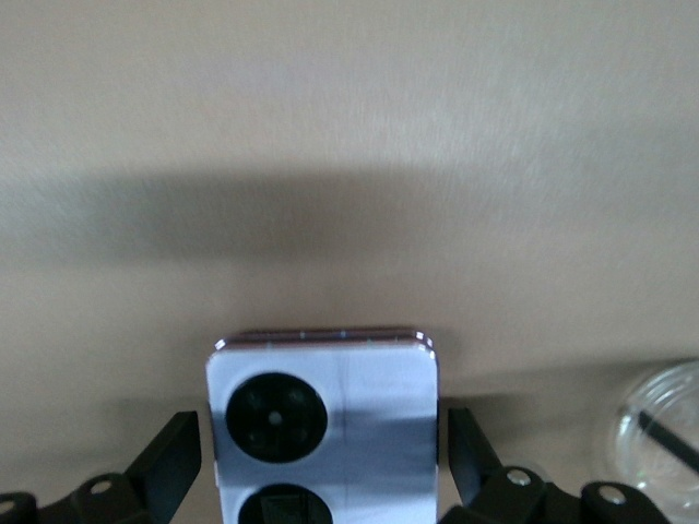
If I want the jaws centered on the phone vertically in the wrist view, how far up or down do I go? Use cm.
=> Approximately 1.4 cm up.
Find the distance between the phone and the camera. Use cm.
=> It's about 13.8 cm away.
